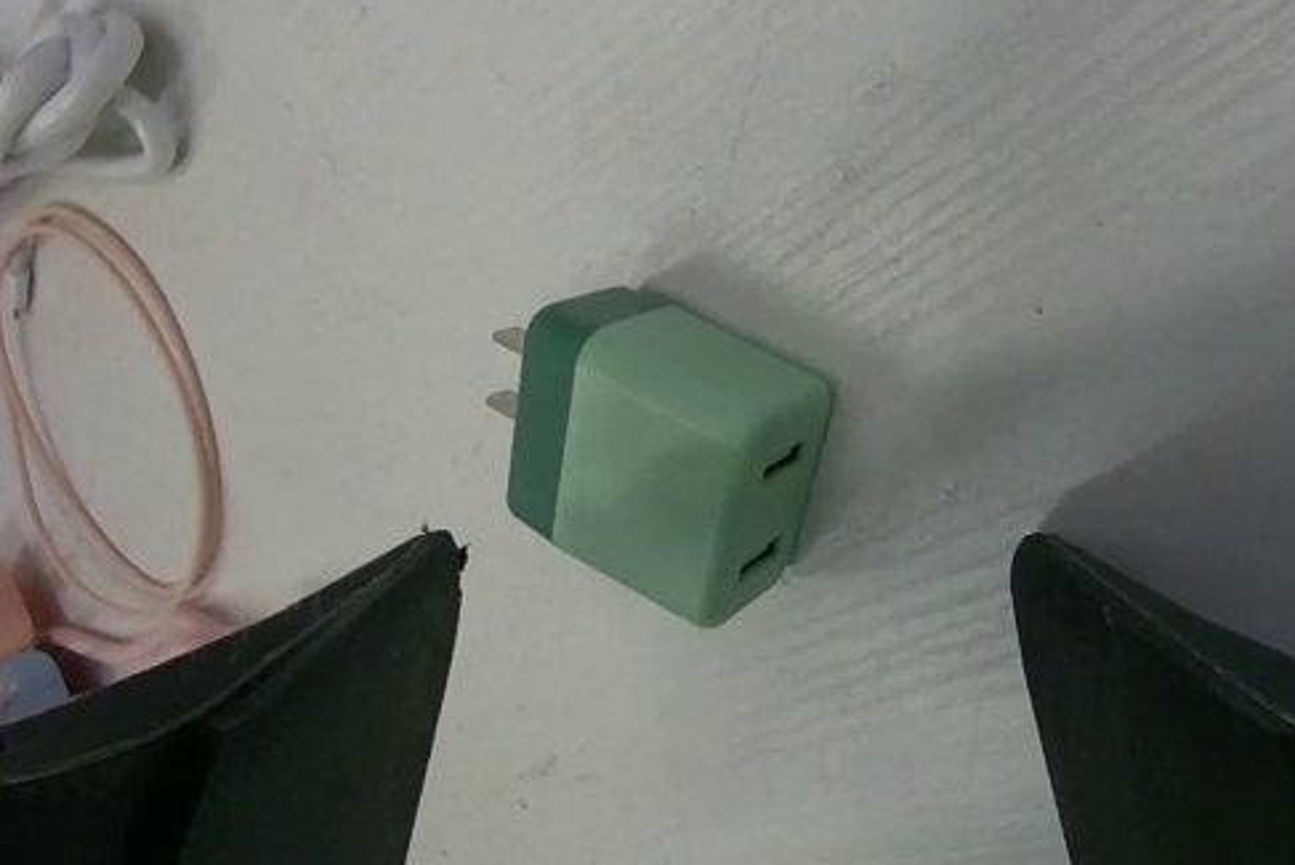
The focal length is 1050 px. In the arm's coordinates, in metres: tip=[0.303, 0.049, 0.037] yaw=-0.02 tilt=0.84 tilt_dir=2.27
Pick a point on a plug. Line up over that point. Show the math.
Plug: at (666, 445)
Spot straight below the gripper: (786, 533)
Error right in the image ≈ -0.013 m
Error up in the image ≈ 0.014 m
Image right, in the arm's axes = (cos(yaw), sin(yaw)) = (cos(-0.02), sin(-0.02)) = (1.000, -0.020)
Image up, in the arm's axes = (-sin(yaw), cos(yaw)) = (0.020, 1.000)
Move = error right × image right + error up × image up = -0.013 × (1.000, -0.020) + 0.014 × (0.020, 1.000) = (-0.013, 0.014) m
Goal = tip + move = (0.303, 0.049) + (-0.013, 0.014) = (0.290, 0.063) m
Length of the move = √((-0.013)² + 0.014²) = 0.019 m
Already lined up (within 0.02 m)? 0.019 < 0.02, so yes
